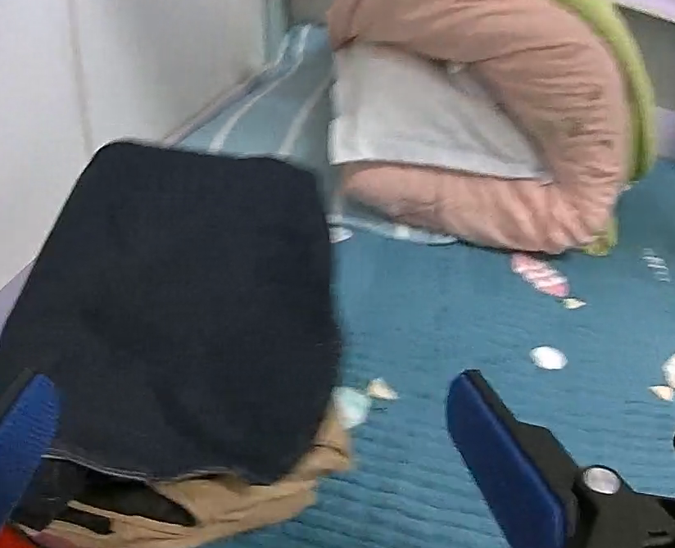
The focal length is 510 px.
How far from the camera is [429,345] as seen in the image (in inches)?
23.96

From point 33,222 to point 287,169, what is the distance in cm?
33.5

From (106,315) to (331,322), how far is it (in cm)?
17.0

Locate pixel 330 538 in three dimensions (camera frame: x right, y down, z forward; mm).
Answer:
(2, 237, 408)

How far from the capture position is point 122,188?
407 mm

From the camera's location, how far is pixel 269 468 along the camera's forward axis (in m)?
0.329

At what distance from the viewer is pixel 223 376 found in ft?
1.141

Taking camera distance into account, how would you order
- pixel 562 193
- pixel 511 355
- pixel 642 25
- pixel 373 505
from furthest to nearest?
1. pixel 642 25
2. pixel 562 193
3. pixel 511 355
4. pixel 373 505

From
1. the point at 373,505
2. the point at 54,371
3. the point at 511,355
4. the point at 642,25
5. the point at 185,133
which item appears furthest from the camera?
the point at 642,25

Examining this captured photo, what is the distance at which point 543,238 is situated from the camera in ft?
2.396

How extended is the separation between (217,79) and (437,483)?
0.843 m

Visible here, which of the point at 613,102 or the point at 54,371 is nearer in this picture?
the point at 54,371

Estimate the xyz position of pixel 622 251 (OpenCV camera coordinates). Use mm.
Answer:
(518, -30, 805)

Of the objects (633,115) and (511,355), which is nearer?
(511,355)

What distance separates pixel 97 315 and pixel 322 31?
1.033 m

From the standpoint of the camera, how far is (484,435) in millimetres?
105

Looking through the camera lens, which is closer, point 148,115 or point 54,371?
point 54,371

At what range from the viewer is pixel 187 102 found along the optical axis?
85.1cm

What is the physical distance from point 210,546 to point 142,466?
15.1 cm

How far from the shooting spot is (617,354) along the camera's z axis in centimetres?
61.4

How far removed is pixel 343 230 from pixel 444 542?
49.4 centimetres

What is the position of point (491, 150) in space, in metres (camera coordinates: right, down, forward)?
(0.237, -0.180, 0.722)

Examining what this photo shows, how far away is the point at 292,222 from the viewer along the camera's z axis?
16.25 inches
